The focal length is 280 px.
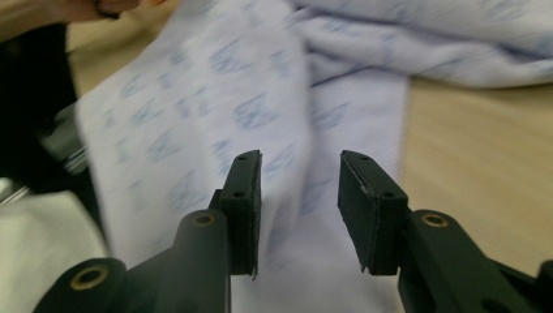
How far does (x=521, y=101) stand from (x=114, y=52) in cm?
40.1

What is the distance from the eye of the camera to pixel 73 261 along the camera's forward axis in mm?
244

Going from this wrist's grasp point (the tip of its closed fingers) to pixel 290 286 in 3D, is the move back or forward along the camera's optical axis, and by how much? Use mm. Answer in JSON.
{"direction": "forward", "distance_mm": 29}

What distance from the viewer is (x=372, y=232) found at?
0.075 m

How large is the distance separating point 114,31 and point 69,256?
0.297 meters

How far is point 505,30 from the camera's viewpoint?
164mm

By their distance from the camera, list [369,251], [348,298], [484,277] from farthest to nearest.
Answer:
1. [348,298]
2. [369,251]
3. [484,277]

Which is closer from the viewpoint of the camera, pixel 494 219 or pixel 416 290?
pixel 416 290

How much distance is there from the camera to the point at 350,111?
193 mm

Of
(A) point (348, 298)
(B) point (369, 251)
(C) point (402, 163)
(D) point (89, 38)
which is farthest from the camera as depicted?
(D) point (89, 38)

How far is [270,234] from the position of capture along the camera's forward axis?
15.7 cm

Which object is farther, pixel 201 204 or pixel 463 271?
pixel 201 204

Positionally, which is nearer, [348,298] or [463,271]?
[463,271]

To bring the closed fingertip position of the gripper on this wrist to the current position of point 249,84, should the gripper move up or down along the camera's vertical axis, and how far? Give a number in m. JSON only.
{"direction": "up", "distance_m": 0.062}

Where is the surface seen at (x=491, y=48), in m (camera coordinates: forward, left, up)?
(0.174, -0.134, 0.067)

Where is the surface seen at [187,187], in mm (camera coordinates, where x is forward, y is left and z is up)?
(194, 60, -21)

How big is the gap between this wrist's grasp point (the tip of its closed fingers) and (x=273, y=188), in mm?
50

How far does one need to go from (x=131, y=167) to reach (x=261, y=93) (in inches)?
4.64

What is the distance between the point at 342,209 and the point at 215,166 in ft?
0.366

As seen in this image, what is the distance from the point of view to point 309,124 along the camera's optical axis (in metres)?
0.182

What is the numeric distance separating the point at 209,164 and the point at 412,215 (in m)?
0.150

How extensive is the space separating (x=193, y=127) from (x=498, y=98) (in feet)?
0.669

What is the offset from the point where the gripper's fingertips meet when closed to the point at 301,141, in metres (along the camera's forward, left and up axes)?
(0.061, -0.007, 0.018)

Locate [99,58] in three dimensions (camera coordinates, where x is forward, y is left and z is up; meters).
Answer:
(0.351, 0.220, 0.124)

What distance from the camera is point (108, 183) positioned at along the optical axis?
8.64 inches

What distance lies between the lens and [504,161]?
146 mm

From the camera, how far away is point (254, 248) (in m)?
0.078
